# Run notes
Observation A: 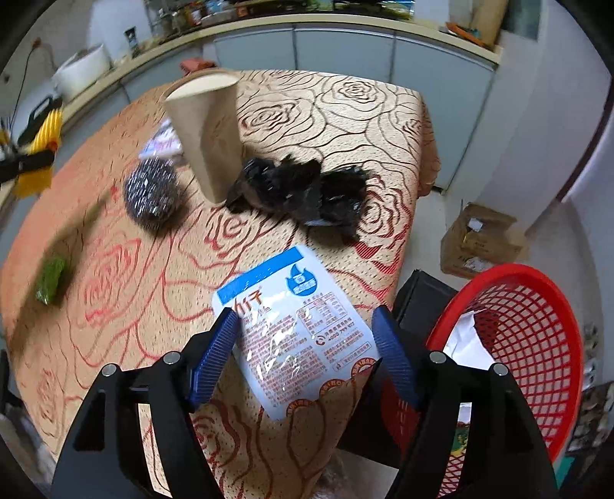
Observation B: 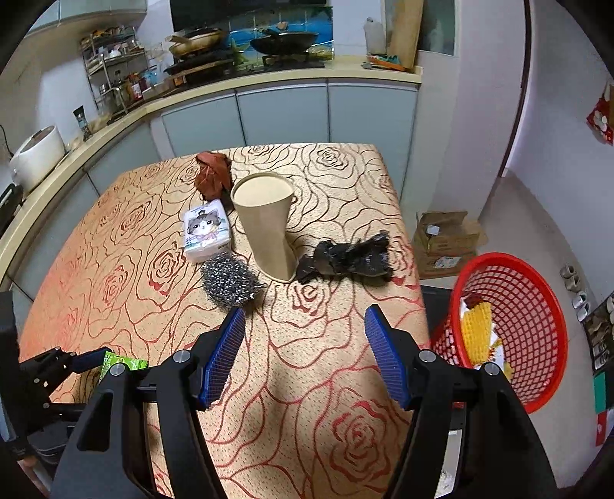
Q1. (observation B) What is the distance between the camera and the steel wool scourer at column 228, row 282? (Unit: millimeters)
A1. 189 mm

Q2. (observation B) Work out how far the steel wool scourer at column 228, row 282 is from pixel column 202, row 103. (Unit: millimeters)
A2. 926 mm

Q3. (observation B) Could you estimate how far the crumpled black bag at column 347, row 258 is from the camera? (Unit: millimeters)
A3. 200 mm

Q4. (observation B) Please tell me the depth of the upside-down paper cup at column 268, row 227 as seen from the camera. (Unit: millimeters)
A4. 186 mm

